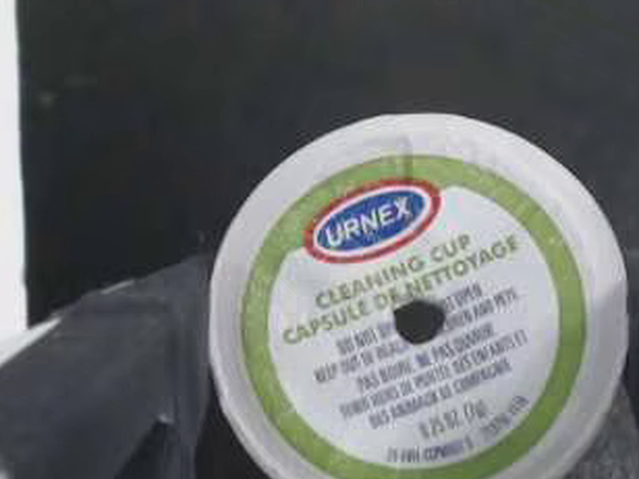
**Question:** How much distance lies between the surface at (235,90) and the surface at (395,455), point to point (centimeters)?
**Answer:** 15.7 cm

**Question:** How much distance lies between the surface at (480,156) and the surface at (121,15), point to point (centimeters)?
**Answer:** 16.4 cm

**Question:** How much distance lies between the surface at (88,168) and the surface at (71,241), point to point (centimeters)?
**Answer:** 1.5 cm

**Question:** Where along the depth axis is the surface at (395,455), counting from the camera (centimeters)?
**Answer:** 12.1 cm

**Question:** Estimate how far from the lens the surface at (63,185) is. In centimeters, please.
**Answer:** 26.2 cm

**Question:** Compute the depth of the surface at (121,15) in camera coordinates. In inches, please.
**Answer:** 10.8 in

